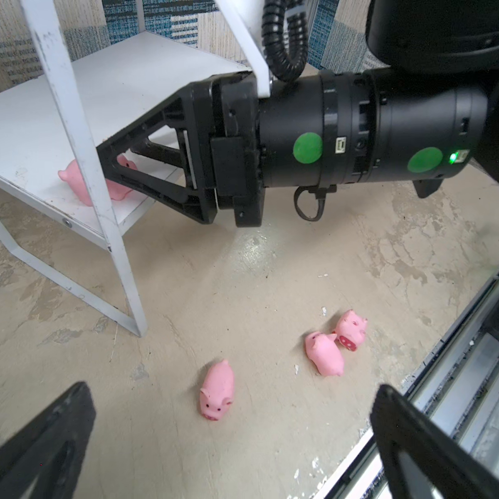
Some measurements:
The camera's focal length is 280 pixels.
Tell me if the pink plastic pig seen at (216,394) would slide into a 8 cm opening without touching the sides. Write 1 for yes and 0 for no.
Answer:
1
